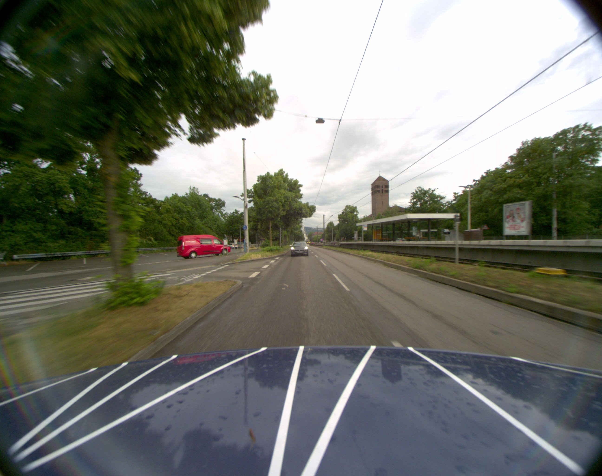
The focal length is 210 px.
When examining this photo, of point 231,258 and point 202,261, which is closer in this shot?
point 202,261

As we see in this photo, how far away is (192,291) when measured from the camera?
612cm

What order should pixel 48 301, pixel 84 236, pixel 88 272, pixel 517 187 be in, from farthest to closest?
pixel 517 187
pixel 84 236
pixel 88 272
pixel 48 301

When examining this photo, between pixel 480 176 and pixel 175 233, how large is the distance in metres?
56.9

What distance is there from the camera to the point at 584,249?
719cm

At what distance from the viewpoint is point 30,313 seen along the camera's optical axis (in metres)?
5.93

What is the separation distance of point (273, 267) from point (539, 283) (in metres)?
10.7

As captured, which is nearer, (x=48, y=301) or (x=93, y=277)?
(x=48, y=301)

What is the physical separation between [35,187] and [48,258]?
6111mm

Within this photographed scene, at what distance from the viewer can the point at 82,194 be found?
815 inches

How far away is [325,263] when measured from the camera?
13.5 m

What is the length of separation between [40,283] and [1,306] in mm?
4370

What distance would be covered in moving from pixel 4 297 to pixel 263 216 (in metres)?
17.2

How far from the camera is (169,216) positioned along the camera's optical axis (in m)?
37.1

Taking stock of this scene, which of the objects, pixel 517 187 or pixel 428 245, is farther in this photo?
pixel 517 187

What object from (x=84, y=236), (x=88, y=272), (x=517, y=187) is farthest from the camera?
(x=517, y=187)

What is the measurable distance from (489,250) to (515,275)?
5049 mm

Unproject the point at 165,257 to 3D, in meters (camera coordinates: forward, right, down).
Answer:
(23.74, -15.29, 1.97)

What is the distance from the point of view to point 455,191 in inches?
2916

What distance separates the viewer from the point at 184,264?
49.6ft

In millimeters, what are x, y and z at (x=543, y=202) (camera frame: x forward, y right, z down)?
(25948, 29612, -4660)

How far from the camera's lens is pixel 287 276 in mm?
9323

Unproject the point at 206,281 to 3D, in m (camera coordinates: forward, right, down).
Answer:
(9.28, -4.20, 1.79)
